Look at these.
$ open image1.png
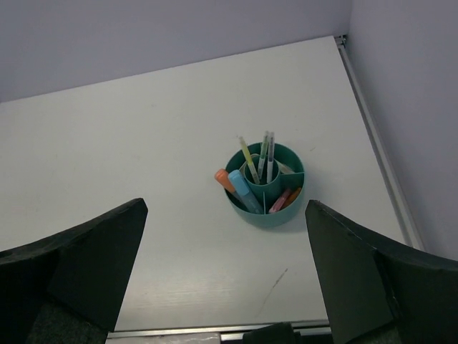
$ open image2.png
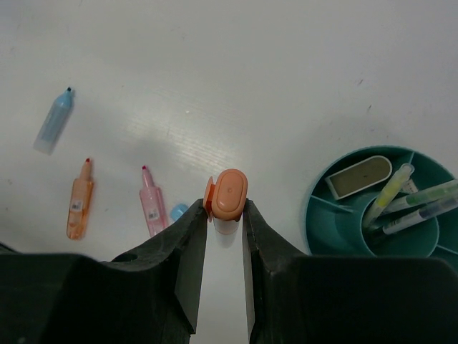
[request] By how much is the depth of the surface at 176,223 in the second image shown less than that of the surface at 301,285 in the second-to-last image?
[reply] 388 mm
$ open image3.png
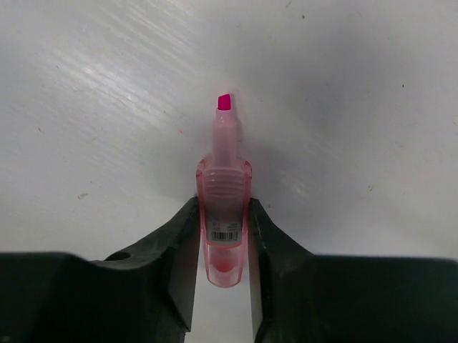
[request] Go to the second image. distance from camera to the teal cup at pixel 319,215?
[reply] 333 mm
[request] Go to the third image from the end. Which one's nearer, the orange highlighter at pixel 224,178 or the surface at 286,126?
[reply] The orange highlighter at pixel 224,178
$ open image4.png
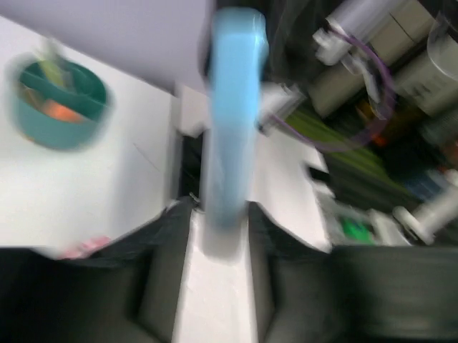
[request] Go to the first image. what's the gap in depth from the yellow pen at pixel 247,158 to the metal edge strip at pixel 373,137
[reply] 124 mm
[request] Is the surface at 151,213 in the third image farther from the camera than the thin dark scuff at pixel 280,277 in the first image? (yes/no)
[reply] No
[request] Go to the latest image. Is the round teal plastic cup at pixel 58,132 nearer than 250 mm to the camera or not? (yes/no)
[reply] No
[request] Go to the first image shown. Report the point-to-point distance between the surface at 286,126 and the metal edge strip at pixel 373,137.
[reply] 188 mm
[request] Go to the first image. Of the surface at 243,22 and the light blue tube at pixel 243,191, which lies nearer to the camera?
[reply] The light blue tube at pixel 243,191
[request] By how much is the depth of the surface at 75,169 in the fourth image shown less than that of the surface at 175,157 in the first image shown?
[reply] 173 mm
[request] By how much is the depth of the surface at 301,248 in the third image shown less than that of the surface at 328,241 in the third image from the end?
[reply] 242 mm
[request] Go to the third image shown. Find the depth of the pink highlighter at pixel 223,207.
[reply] 137 mm
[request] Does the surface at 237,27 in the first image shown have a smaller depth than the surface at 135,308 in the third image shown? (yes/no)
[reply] No
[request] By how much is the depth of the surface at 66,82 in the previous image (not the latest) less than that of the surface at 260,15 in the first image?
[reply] 611 mm
